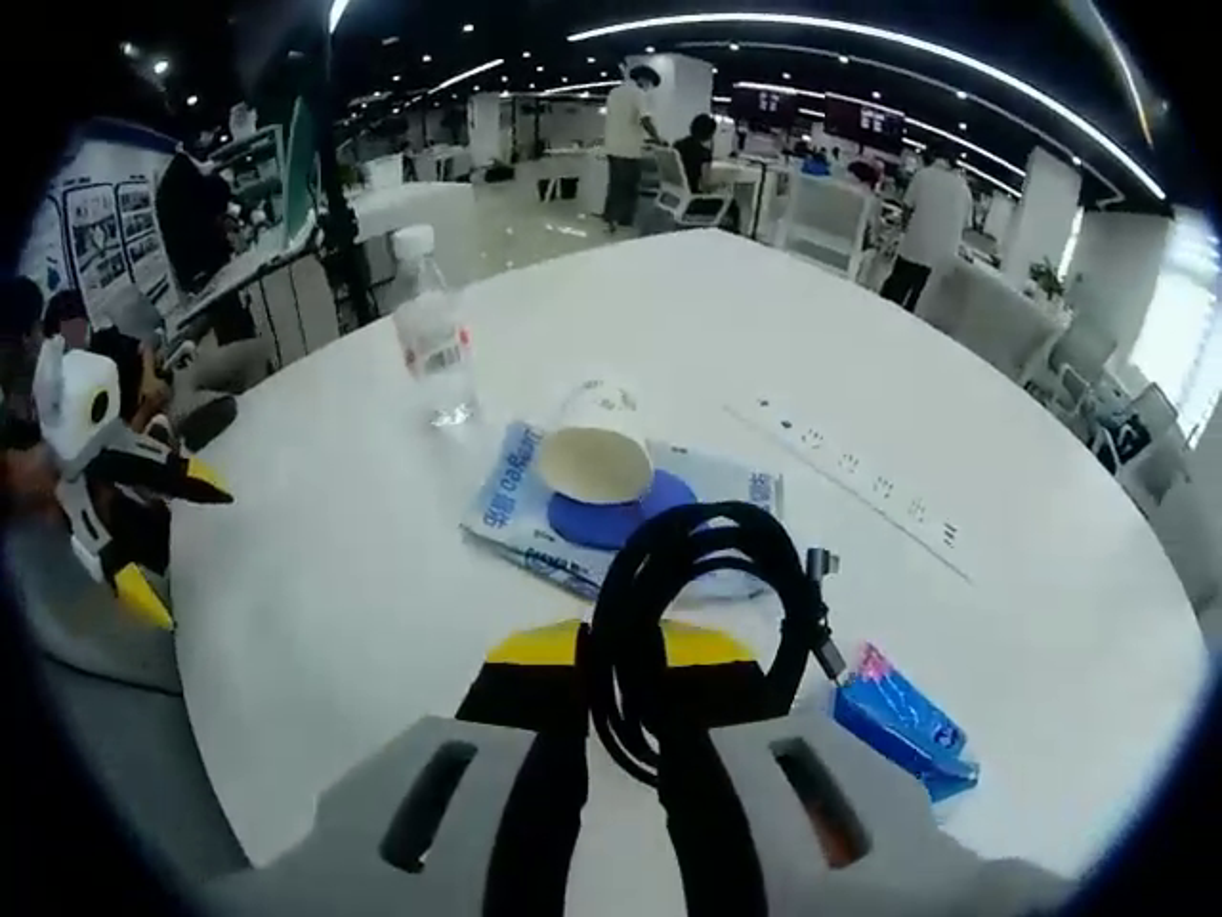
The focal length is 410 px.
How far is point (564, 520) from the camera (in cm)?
27.9
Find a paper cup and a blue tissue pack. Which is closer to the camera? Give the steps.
Paper cup: pixel (592, 459), depth ≈ 26.1 cm
Blue tissue pack: pixel (881, 705), depth ≈ 15.9 cm
Depths: 15.9 < 26.1
Closer: blue tissue pack
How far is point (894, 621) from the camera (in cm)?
23.3
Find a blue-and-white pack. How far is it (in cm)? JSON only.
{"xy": [506, 516], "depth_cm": 27.7}
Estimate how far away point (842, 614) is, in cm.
24.1
